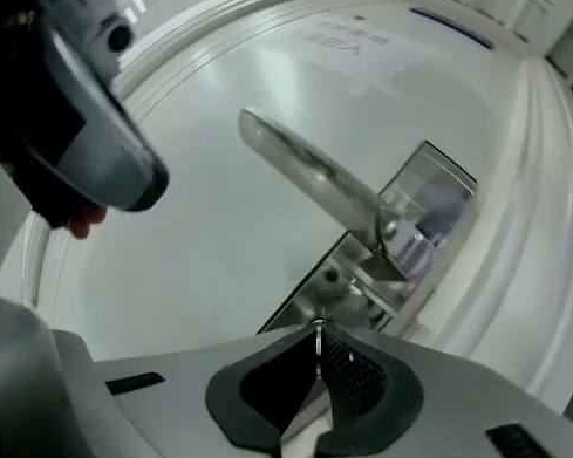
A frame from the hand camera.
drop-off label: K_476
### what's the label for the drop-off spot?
the drop-off label is K_476.

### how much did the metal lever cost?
can't tell from the photo

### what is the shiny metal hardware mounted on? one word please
door

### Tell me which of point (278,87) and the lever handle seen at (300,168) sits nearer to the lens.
lever handle seen at (300,168)

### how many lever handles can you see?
there's one lever handle.

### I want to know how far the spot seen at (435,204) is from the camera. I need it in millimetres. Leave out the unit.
119

